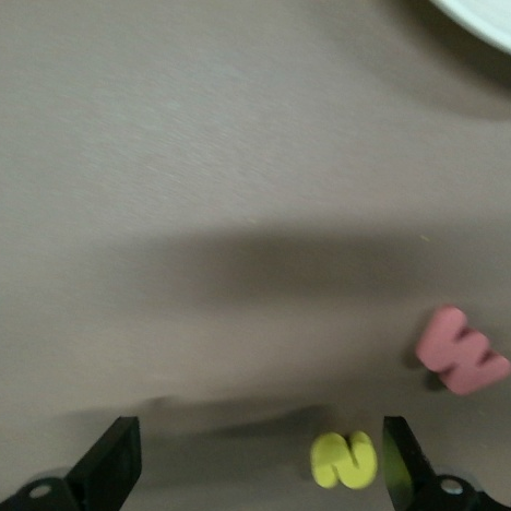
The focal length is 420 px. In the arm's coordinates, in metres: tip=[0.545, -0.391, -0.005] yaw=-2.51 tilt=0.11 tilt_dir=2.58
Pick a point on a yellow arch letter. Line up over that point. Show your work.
Yellow arch letter: pixel (348, 463)
Spot straight below the gripper: (262, 419)
Gap right in the image ≈ 0.034 m
Gap up in the image ≈ -0.018 m
Image right, in the arm's axes = (cos(yaw), sin(yaw)) = (cos(-2.51), sin(-2.51)) = (-0.807, -0.590)
Image up, in the arm's axes = (-sin(yaw), cos(yaw)) = (0.590, -0.807)
Move = gap right × image right + gap up × image up = 0.034 × (-0.807, -0.590) + (-0.018) × (0.590, -0.807) = (-0.038, -0.006) m
Target = tip + move = (0.545, -0.391) + (-0.038, -0.006) = (0.507, -0.397) m
Length of the move = √((-0.038)² + (-0.006)²) = 0.038 m
Lined up before moving (within 0.02 m)? 0.038 ≥ 0.02, so no
